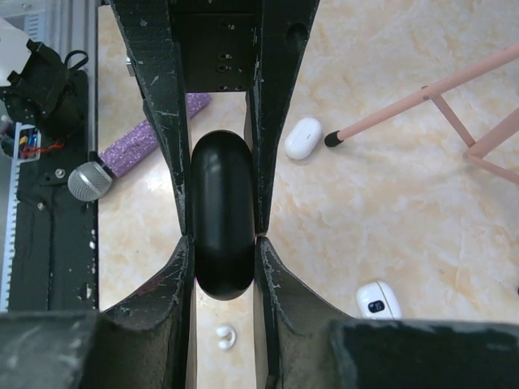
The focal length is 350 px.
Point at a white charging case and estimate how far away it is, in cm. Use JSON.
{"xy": [376, 299], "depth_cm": 40.9}
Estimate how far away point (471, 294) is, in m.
0.42
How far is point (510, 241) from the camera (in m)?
0.44
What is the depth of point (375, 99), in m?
0.53
